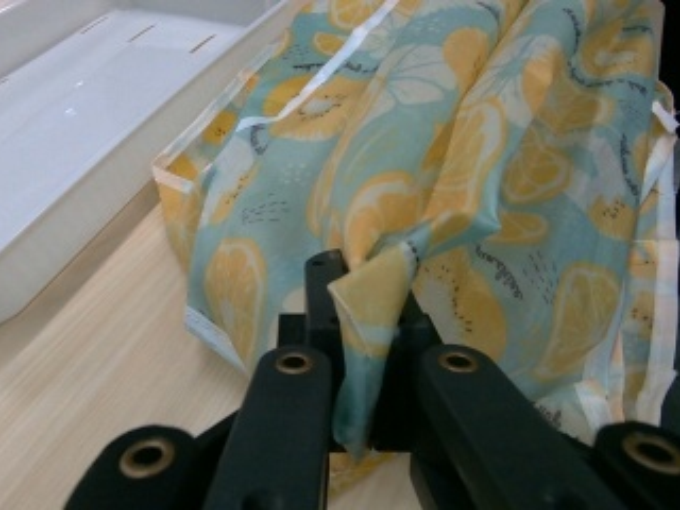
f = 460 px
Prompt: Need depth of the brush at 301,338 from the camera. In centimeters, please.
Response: not visible

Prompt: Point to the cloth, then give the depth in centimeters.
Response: 487,168, 9.5 centimetres

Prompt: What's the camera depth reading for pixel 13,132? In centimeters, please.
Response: 29.4 centimetres

